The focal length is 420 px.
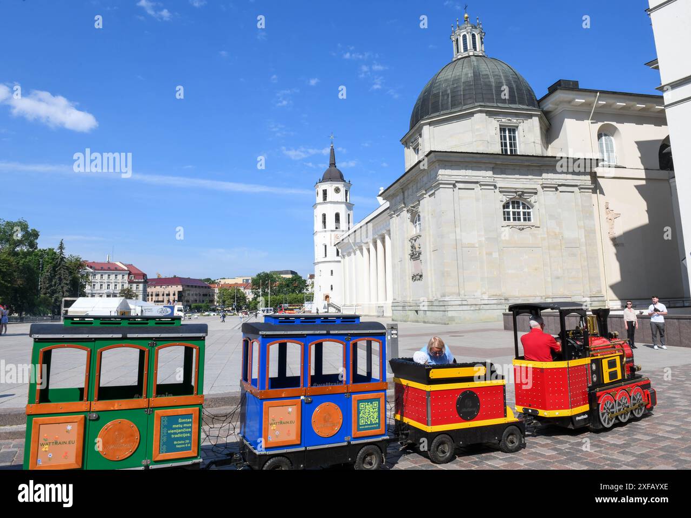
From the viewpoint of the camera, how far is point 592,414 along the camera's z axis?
6934mm

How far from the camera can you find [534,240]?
34.4 m

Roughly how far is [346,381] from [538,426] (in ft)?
14.1

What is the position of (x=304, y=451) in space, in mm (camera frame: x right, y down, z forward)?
(-510, 2374, 5216)

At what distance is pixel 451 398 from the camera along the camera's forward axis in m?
5.99

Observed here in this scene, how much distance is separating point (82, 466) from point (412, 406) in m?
4.15

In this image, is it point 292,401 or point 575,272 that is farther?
point 575,272

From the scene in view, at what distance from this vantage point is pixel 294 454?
204 inches

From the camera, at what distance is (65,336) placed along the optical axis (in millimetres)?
4432

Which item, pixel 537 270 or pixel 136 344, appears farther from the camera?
pixel 537 270

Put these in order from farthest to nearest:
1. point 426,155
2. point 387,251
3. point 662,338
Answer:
point 387,251 > point 426,155 > point 662,338

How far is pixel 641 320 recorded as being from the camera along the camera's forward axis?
1977 centimetres

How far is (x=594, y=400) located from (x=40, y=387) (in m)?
7.75

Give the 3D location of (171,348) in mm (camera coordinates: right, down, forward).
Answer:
(-8395, 4327, 20325)

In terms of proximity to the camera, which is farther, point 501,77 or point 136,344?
point 501,77

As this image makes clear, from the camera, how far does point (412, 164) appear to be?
4132 centimetres

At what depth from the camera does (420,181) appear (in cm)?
3670

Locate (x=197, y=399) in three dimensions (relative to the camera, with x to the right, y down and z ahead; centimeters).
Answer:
(-172, 162, 487)

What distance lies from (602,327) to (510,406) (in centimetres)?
240

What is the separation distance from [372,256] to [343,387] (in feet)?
176

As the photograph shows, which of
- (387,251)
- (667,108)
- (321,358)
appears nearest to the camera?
(321,358)

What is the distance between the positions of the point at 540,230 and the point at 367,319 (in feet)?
79.4
